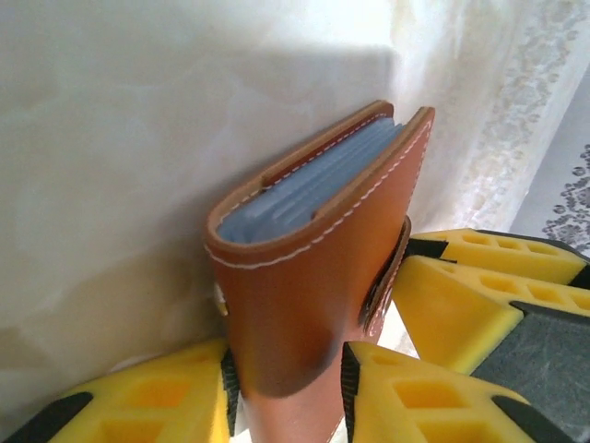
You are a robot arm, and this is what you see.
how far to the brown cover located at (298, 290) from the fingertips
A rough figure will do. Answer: 4cm
